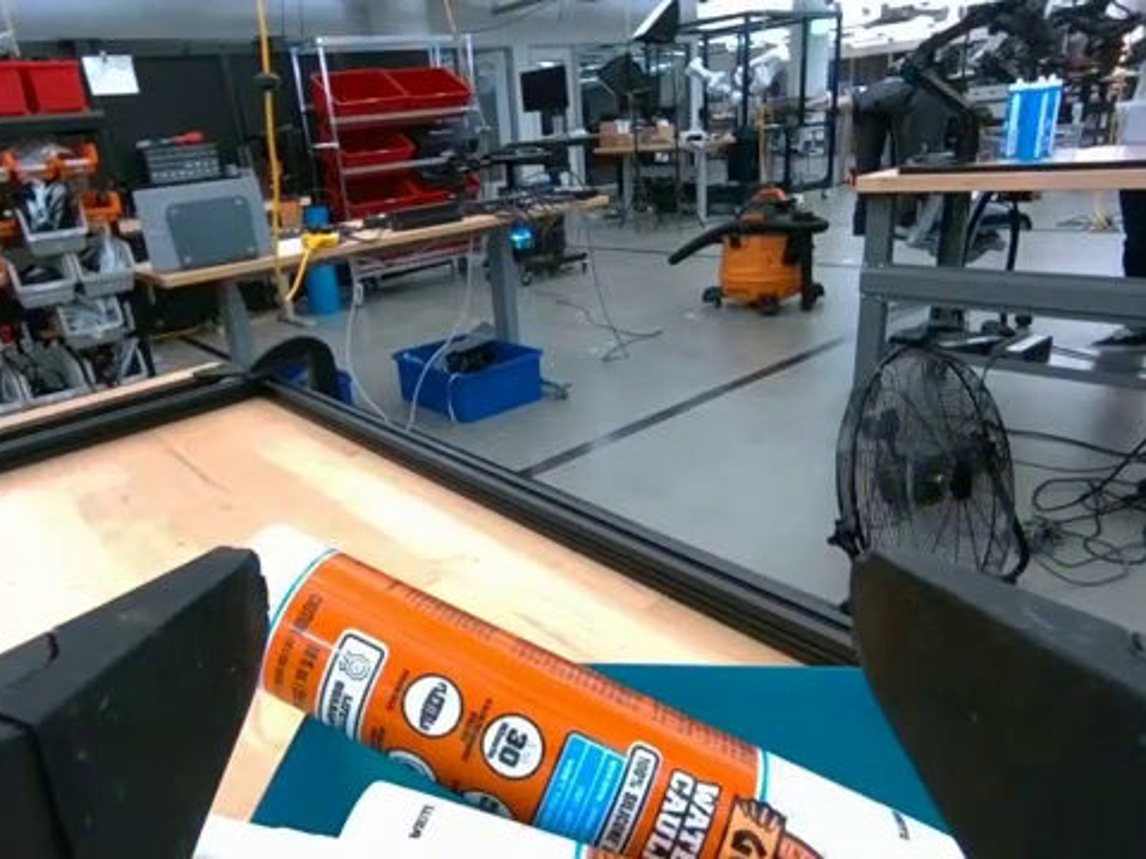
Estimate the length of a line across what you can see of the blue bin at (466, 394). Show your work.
Actual size ≈ 55.3 cm
Opposite edges: (399, 381), (540, 381)
Size in the image = 540 − 399 = 141 px
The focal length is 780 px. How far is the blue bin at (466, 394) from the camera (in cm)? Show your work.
Distance = focal length × actual size ÷ size in the image = 780 × 55.3 ÷ 141 = 305.9 cm
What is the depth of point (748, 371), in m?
3.123
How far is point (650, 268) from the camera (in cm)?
493.3
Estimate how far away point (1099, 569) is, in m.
1.720
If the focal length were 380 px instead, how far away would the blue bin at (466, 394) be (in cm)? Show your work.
Distance = focal length × actual size ÷ size in the image = 380 × 55.3 ÷ 141 = 149.0 cm
